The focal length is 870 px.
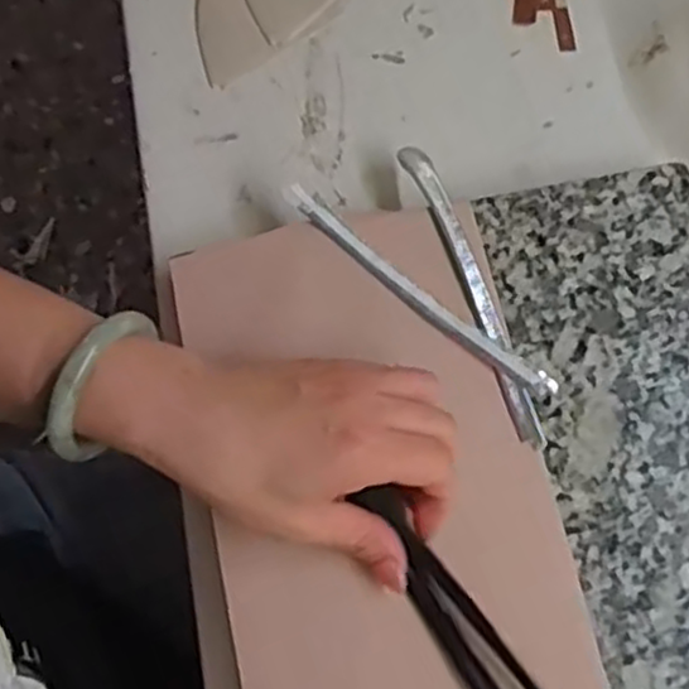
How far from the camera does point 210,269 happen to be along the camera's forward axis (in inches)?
17.35

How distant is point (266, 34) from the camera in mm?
505

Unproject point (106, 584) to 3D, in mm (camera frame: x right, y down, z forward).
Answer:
(-140, 142, 516)

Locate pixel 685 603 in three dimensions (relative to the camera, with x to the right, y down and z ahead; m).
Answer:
(0.155, 0.118, 0.399)

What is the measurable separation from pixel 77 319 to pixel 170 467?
8.0 centimetres

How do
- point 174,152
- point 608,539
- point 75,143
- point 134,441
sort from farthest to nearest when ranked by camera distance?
point 75,143, point 174,152, point 608,539, point 134,441

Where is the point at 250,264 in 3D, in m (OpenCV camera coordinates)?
(-0.047, -0.040, 0.438)

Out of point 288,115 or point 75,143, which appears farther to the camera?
point 75,143

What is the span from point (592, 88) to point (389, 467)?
0.281 metres

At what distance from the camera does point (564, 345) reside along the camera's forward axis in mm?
434

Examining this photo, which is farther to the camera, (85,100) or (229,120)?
(85,100)

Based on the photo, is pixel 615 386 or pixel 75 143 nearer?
pixel 615 386

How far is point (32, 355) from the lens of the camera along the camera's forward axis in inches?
14.28

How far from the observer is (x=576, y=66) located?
0.511 m

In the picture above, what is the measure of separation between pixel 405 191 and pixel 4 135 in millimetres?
998

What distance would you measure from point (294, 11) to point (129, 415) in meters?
0.281

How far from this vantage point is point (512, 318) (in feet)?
1.435

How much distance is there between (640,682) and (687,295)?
0.614ft

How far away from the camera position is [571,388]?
1.406ft

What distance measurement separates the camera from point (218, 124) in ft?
1.619

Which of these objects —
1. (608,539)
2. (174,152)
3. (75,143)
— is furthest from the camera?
(75,143)

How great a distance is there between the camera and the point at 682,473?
0.417 m

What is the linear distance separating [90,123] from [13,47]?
7.03 inches
